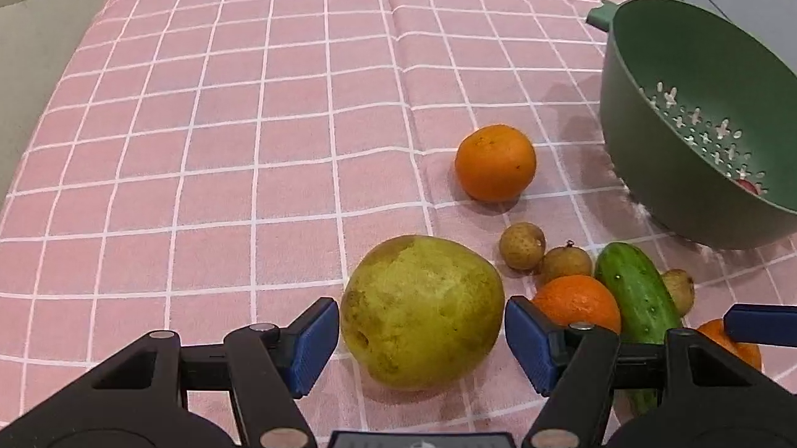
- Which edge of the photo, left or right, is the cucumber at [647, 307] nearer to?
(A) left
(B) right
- (B) right
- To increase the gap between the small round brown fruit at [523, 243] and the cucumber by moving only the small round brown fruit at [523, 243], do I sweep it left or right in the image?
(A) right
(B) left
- (B) left
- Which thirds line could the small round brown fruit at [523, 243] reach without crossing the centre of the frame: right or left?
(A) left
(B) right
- (B) right
